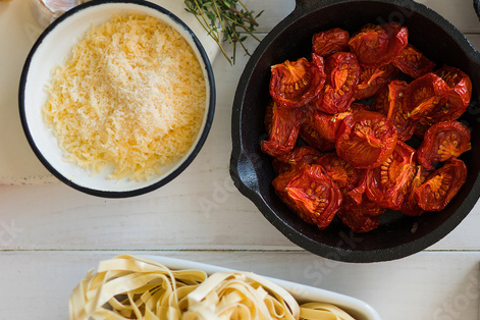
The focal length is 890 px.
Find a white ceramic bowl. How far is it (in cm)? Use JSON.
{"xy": [56, 56], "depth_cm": 57.0}
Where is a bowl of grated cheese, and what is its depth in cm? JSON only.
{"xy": [117, 97], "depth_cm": 56.2}
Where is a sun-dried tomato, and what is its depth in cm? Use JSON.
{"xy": [310, 194], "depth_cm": 54.1}
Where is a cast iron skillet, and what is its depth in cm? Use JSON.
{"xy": [299, 45], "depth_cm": 56.7}
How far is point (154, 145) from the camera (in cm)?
56.5
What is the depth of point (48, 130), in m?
0.568
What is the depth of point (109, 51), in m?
0.564
